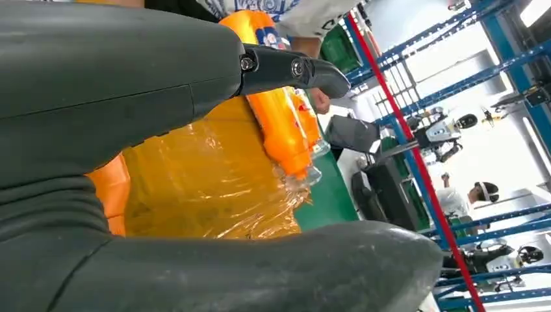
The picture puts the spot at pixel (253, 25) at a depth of 378 millimeters.
